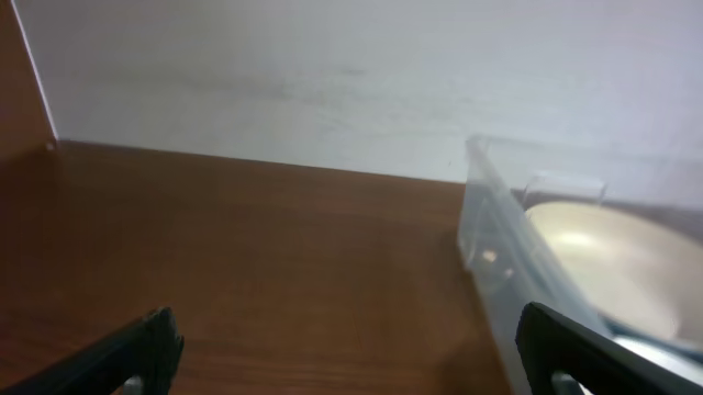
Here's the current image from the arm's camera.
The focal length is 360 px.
How far should the hand move laterally to line up with the round cream shallow bowl @ x=631, y=262?
A) 0.30 meters to the right B) 0.30 meters to the left
A)

How far past the fingertips, in the pointing direction, is the round cream shallow bowl @ x=631, y=262?
A) 0.16 meters B) 0.37 meters C) 0.24 meters
C)

